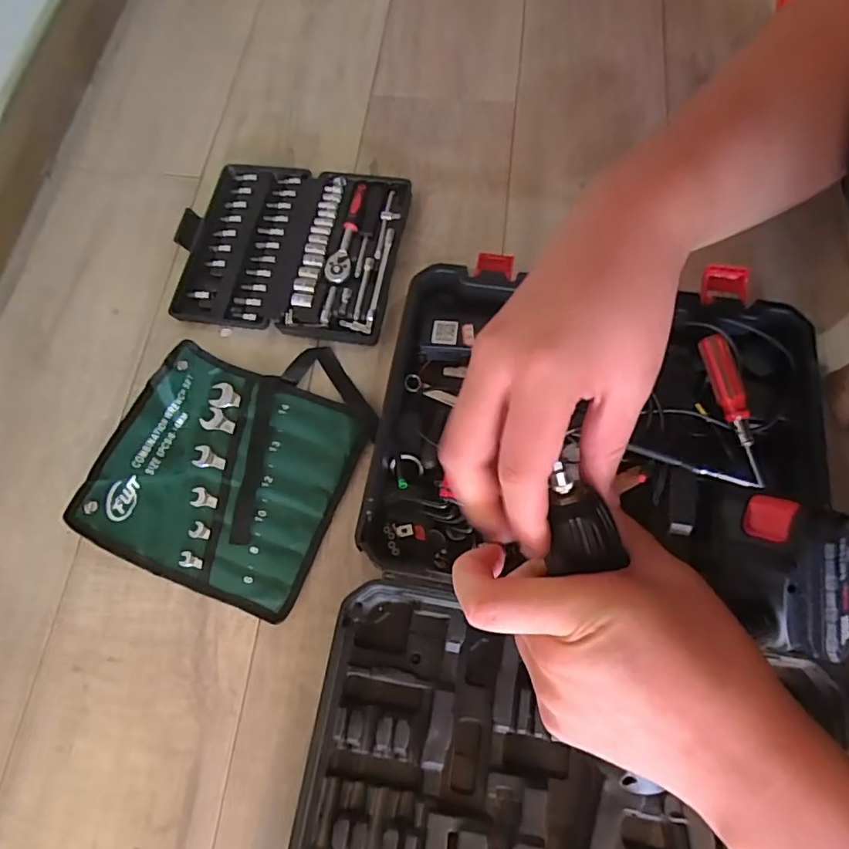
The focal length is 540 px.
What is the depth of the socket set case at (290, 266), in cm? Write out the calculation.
Edge pixels: (175, 234), (395, 261)
True size ≈ 26.9 cm
Size in the image = √((395 - 175)² + (261 - 234)²) = 222 px
Distance = focal length × true size / size in the image = 540 × 26.9 / 222 = 65.4 cm
